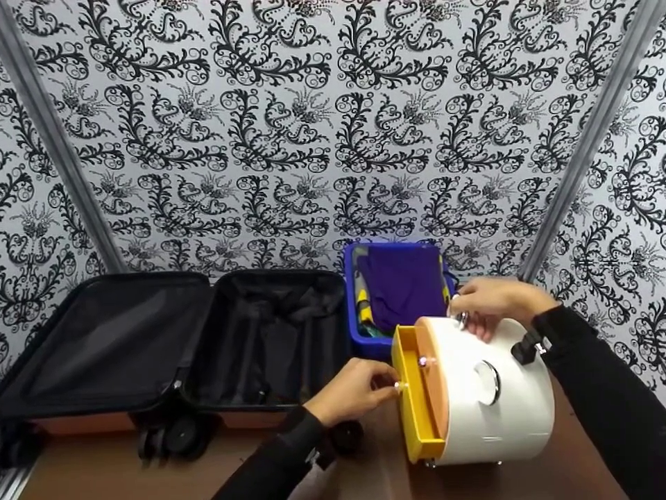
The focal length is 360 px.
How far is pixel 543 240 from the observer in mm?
1000

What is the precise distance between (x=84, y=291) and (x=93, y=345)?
0.177 m

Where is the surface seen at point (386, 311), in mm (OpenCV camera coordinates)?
(121, 138, 811)

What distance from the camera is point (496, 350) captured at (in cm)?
57.0

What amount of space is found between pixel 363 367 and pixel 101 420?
48.3 centimetres

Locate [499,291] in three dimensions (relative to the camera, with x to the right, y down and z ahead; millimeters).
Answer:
(260, 65, 558)

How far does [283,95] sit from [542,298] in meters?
0.610

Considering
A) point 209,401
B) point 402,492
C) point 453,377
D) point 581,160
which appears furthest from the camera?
point 581,160

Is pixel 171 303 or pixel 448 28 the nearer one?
pixel 448 28

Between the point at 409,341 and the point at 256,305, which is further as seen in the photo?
the point at 256,305

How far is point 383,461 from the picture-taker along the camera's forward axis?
0.676 metres

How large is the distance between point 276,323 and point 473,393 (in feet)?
1.712

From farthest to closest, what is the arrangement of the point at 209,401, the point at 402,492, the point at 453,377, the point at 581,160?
the point at 581,160
the point at 209,401
the point at 402,492
the point at 453,377

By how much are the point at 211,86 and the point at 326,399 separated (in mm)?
633

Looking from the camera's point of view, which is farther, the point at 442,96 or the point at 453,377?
the point at 442,96

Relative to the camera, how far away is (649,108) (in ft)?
2.258

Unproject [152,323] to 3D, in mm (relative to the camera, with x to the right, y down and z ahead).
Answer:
(-397, 162, 817)

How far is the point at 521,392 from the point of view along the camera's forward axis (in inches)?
20.92

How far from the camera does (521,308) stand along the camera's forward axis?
538 mm

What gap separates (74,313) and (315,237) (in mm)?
591

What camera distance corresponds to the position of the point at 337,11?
2.129 feet

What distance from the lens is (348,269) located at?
0.933 m

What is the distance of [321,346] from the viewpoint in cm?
84.7
